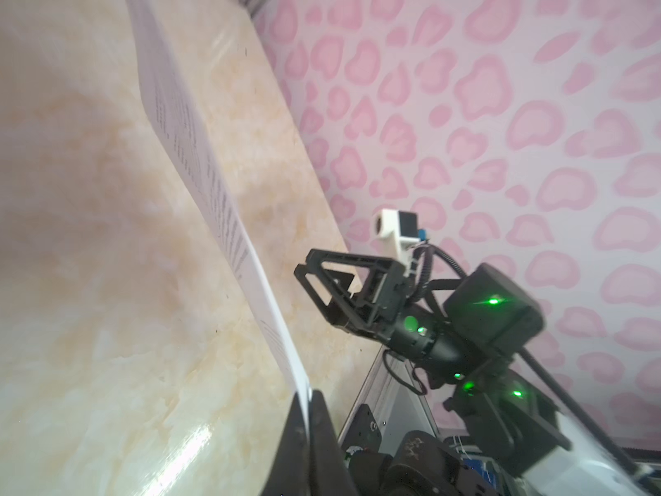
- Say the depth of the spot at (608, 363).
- 53.1 centimetres
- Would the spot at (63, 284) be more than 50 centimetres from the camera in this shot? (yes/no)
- No
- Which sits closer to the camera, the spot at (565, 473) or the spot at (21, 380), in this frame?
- The spot at (21, 380)
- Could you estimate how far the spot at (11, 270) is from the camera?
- 18.3 centimetres
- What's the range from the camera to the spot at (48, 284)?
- 19.7 centimetres
